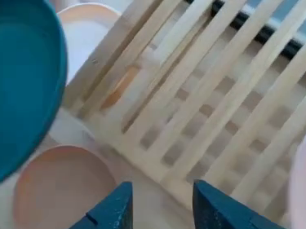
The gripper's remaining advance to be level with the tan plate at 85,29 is 16.6 in.
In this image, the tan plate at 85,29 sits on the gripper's left.
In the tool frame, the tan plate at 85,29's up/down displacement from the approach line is 3.4 in up.
